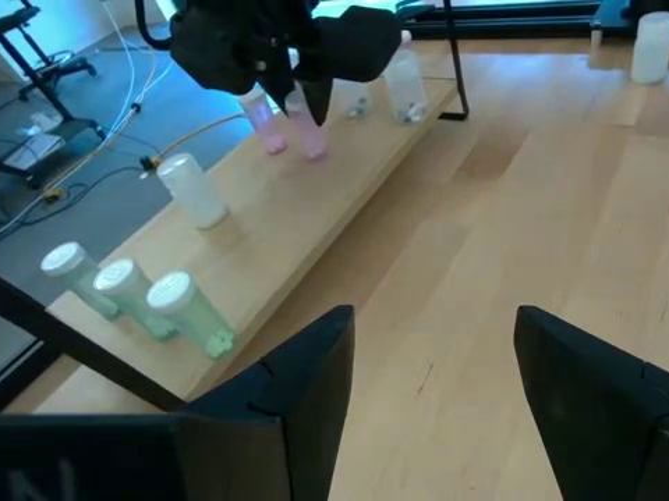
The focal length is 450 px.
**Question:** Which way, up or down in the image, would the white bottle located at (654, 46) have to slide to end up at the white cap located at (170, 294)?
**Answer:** Down.

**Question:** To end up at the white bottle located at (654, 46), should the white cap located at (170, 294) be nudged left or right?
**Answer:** Right.

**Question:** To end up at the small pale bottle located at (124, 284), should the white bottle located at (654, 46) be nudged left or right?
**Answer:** Left.

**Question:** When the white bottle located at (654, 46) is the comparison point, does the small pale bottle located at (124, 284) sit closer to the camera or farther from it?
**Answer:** Closer.

